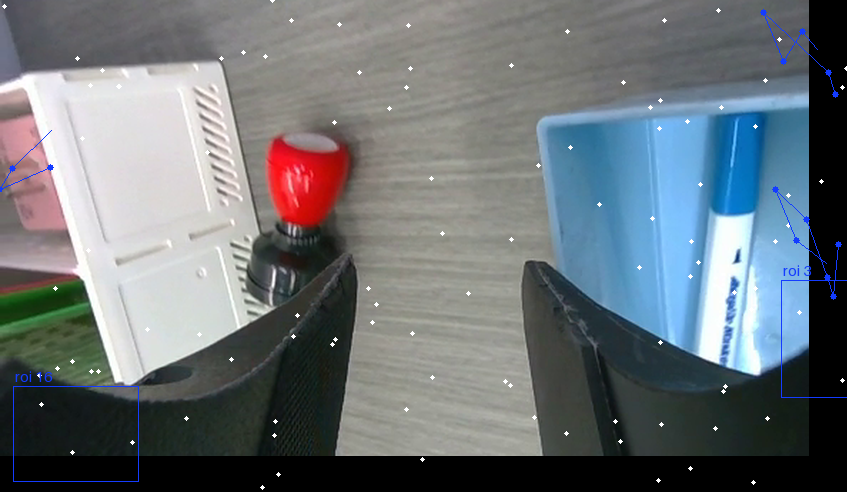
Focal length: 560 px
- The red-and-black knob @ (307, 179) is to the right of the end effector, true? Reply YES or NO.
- NO
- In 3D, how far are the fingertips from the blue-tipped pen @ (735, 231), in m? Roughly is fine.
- The gap between the jaw tips and the blue-tipped pen @ (735, 231) is about 0.09 meters.
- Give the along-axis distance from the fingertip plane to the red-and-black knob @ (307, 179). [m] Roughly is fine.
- The remaining forward travel before the fingers are even with the red-and-black knob @ (307, 179) is 0.08 meters.
